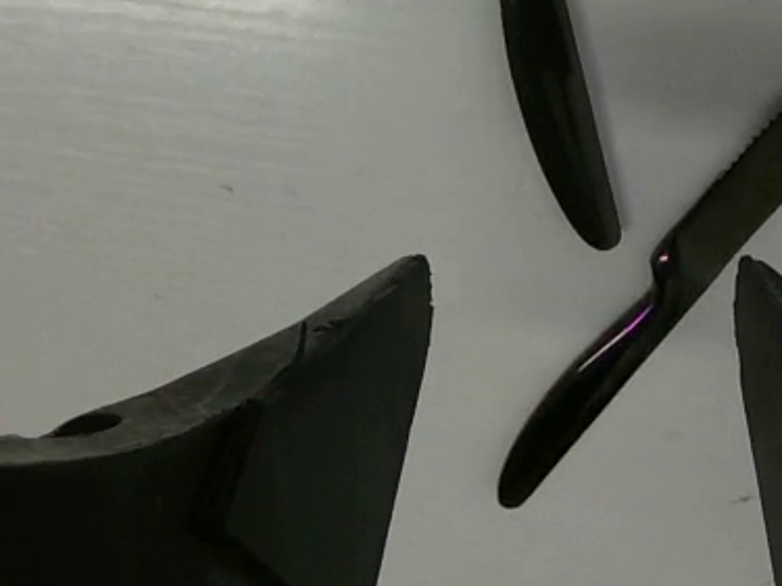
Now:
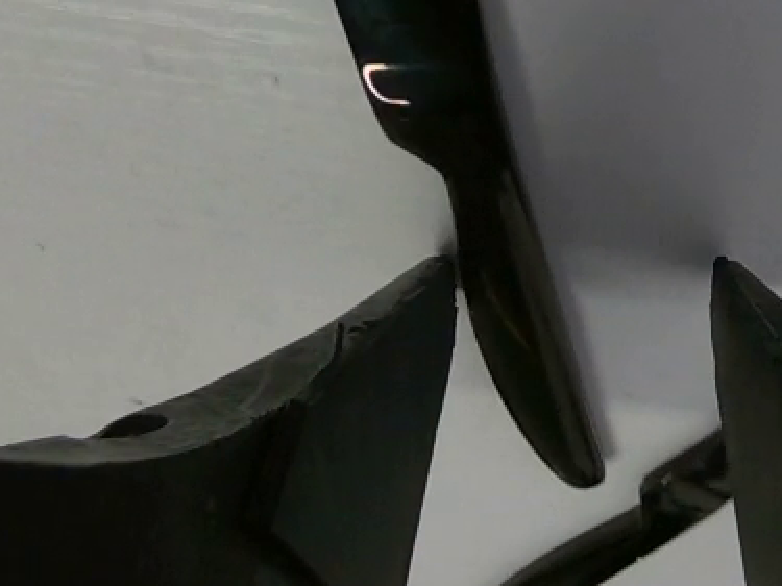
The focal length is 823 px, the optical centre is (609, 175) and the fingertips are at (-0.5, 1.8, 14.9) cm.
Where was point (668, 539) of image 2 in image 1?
[680, 315]
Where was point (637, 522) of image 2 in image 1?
[651, 309]
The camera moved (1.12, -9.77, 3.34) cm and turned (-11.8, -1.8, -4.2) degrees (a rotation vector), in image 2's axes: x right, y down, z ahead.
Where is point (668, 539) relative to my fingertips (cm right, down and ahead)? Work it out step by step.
In image 1: (680, 315)
Lens distortion: small
With the camera's turn undone = (680, 315) rotated by (11.8, 1.8, 4.2) degrees = (701, 150)
Disparity in y = 150 - 539 = -389 px
Pixels from centre = 150 - 175 = -25 px
Depth = (focal length * move down - pixels from centre * move ahead) / disparity = (823 * (-9.77) - (-25) * 3.34) / (-389) = (-8040.71 - (-83.5)) / (-389) = -7957.21 / (-389) = 20.5 cm
Right of the camera = (x - centre x) * depth / focal length = (668 - 609) * 20.5 / 823 = 1.5 cm
Down from the camera = (y - centre y) * depth / focal length = (539 - 175) * 20.5 / 823 = 9.1 cm
Offset = (right, down, depth) - fingertips = (1.5, 9.1, 20.5) - (-0.5, 1.8, 14.9) = (2.0, 7.3, 5.6) cm
Would closing now pinch that exact spot? no
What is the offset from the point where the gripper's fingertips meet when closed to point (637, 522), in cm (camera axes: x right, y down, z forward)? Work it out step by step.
In image 1: (651, 309)
Lens distortion: small
With the camera's turn undone = (651, 309) rotated by (11.8, 1.8, 4.2) degrees = (673, 142)
Disparity in y = 142 - 522 = -380 px
Pixels from centre = 142 - 175 = -33 px
Depth = (focal length * move down - pixels from centre * move ahead) / disparity = (823 * (-9.77) - (-33) * 3.34) / (-380) = (-8040.71 - (-110.22)) / (-380) = -7930.49 / (-380) = 20.9 cm
Right of the camera = (x - centre x) * depth / focal length = (637 - 609) * 20.9 / 823 = 0.7 cm
Down from the camera = (y - centre y) * depth / focal length = (522 - 175) * 20.9 / 823 = 8.8 cm
Offset = (right, down, depth) - fingertips = (0.7, 8.8, 20.9) - (-0.5, 1.8, 14.9) = (1.2, 7.0, 6.0) cm
Would closing now pinch that exact spot? no
